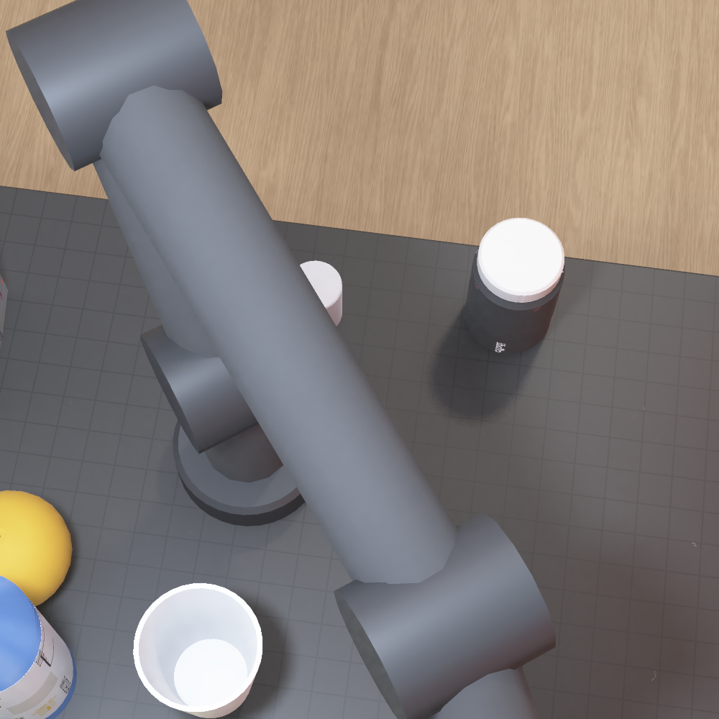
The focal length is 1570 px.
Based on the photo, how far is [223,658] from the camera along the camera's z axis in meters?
1.02

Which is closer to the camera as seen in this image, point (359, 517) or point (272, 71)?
point (359, 517)

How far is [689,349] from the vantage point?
110.4 cm

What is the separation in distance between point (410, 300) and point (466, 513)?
16.1 centimetres

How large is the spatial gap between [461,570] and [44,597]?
0.36m

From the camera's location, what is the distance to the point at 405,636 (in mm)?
735

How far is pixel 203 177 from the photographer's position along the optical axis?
2.498 ft

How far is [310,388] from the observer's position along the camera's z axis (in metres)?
0.75

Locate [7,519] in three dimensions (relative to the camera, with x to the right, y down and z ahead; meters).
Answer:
(-0.220, 0.100, 0.981)

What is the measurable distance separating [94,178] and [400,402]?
3.128 feet

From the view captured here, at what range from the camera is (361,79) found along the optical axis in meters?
1.99

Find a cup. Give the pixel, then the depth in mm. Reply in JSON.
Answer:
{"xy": [198, 649], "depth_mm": 1018}

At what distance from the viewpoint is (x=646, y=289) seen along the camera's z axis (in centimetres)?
112.0

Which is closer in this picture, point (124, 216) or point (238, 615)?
point (124, 216)

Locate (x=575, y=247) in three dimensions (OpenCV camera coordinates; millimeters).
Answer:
(262, -136, 1905)

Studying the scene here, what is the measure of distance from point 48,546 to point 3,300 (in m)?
0.21

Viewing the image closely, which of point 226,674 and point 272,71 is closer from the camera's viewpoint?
point 226,674

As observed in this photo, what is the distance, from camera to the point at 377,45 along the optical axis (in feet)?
6.59
